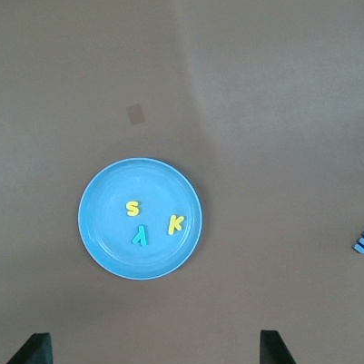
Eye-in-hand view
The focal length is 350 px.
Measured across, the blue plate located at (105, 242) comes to 20 cm.
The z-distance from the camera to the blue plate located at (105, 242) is 58 cm.
